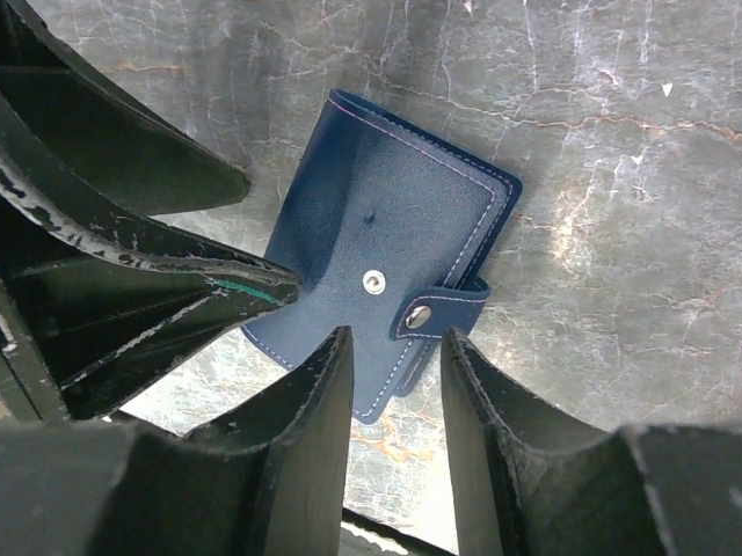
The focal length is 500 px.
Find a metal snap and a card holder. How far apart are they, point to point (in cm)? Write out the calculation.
Metal snap: at (420, 315), depth ~ 17.0 cm
Card holder: at (399, 205), depth ~ 17.6 cm
Difference across the image ~ 3.9 cm
Depth difference = 17.6 - 17.0 = 0.6 cm
Distance = sqrt(difference across the image**2 + depth difference**2) = sqrt(3.9**2 + 0.6**2) = 3.9 cm
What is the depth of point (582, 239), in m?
0.18
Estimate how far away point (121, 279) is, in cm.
12.4
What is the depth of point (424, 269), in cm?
17.6
